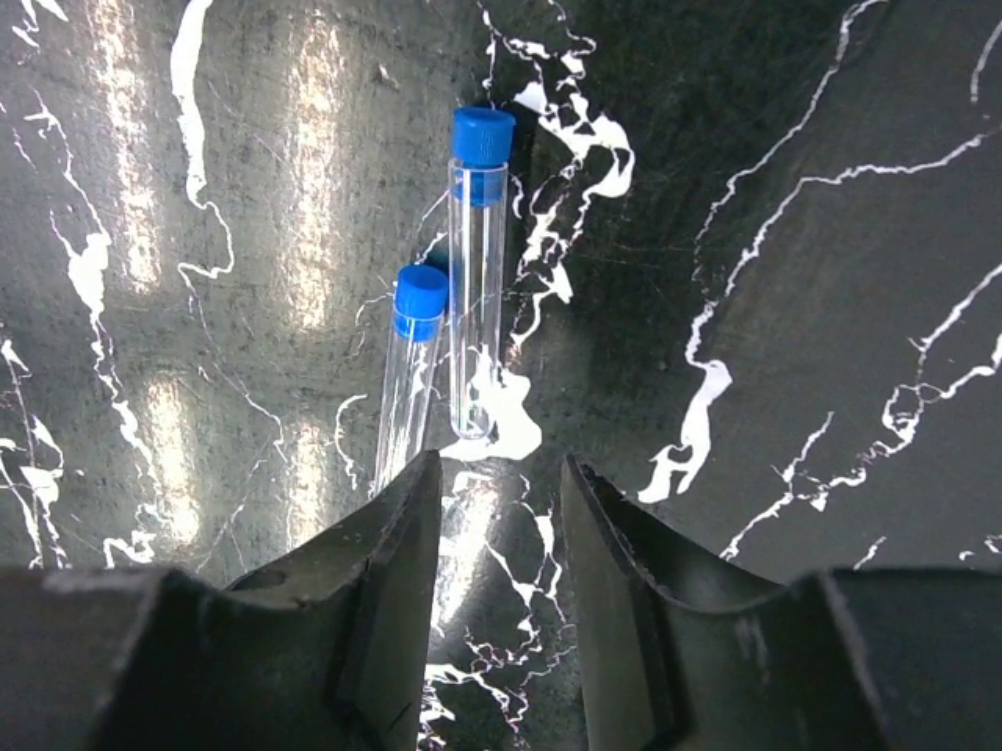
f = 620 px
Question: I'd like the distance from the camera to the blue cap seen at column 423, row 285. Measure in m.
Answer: It's roughly 0.146m from the lens.

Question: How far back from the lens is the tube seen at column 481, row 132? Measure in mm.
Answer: It's 124mm away.

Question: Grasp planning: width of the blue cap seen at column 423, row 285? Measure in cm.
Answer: Best guess: 1.2cm.

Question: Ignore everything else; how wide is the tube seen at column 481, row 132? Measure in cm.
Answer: I'd estimate 1.3cm.

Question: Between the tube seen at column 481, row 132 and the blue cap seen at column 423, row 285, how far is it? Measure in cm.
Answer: roughly 3.9cm

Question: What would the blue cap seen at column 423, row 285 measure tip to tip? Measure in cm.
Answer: 1.9cm or so.

